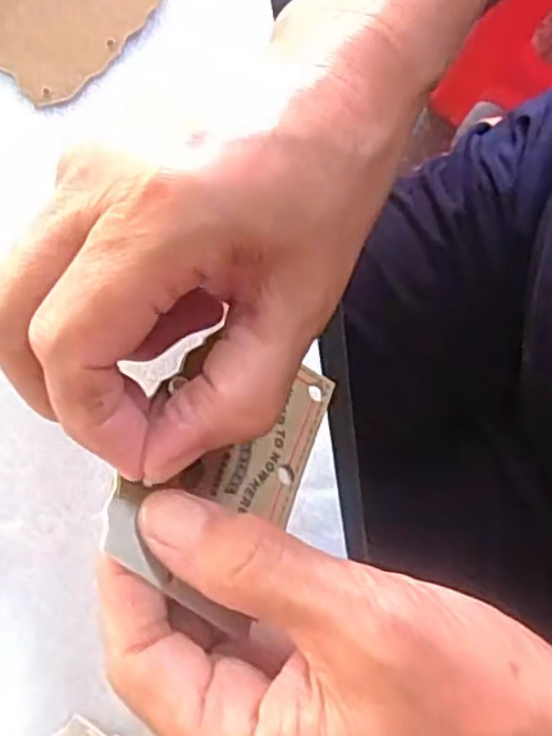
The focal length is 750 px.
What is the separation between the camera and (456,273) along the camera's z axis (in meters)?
0.419

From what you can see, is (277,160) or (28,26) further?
(28,26)

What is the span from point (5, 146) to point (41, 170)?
1.8 cm

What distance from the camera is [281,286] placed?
18.3 cm

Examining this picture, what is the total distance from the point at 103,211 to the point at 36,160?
0.118 m

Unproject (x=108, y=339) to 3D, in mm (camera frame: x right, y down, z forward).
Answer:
(-37, -6, 163)

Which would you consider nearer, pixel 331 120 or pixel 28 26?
pixel 331 120

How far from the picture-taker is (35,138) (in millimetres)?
264

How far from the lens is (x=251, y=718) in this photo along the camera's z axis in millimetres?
178

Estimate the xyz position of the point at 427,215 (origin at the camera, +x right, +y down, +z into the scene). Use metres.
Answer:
(0.082, -0.085, 0.418)

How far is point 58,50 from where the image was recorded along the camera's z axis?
26.7cm

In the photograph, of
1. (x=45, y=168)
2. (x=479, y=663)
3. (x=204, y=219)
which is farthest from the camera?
(x=45, y=168)

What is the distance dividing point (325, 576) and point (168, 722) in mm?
50

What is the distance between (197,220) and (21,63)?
0.520ft

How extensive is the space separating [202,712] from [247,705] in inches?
0.42

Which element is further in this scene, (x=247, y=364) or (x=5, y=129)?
(x=5, y=129)

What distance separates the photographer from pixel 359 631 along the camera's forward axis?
17.5 centimetres

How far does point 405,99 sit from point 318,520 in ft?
0.434

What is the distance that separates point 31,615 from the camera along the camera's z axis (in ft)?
0.811

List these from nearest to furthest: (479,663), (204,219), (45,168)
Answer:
1. (204,219)
2. (479,663)
3. (45,168)

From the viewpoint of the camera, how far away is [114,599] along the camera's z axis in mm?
191

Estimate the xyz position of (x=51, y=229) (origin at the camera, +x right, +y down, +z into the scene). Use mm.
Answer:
(-52, -32, 168)

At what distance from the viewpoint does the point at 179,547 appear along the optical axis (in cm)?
19.0
